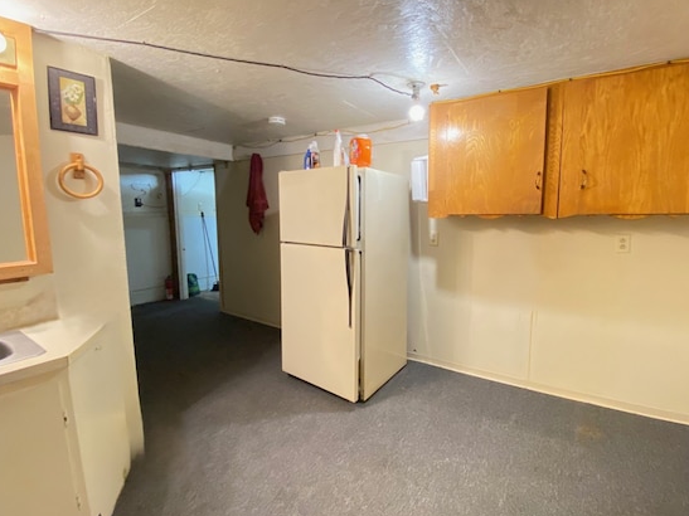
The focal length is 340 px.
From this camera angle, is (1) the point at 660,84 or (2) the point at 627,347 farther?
(2) the point at 627,347

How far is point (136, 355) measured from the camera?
130 inches

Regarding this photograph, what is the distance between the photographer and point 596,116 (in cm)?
174

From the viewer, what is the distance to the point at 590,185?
70.8 inches

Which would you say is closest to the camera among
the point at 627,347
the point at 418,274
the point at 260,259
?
the point at 627,347

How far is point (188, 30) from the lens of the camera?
1.45 meters

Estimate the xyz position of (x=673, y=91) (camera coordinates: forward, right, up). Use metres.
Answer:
(1.57, 1.64, 0.83)

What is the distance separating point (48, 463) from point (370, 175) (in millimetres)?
2010

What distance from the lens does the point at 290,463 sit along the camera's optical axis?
1.89 m

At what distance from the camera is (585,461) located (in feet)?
5.82

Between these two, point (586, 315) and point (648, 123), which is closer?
point (648, 123)

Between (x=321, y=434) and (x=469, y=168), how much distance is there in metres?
1.90

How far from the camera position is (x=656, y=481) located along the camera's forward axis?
5.31ft

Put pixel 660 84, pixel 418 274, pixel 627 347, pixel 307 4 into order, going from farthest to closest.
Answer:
pixel 418 274, pixel 627 347, pixel 660 84, pixel 307 4

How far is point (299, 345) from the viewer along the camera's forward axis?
2.66 metres

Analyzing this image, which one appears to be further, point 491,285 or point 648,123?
point 491,285

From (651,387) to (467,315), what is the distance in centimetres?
121

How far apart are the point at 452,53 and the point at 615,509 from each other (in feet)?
7.34

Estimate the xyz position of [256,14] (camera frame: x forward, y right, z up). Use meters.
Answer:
(1.32, -0.33, 0.94)

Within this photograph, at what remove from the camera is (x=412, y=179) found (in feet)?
8.58

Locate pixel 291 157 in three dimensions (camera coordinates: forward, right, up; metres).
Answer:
(3.61, -0.54, 1.05)

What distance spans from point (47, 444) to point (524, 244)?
2698 millimetres

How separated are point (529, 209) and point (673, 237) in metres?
0.87
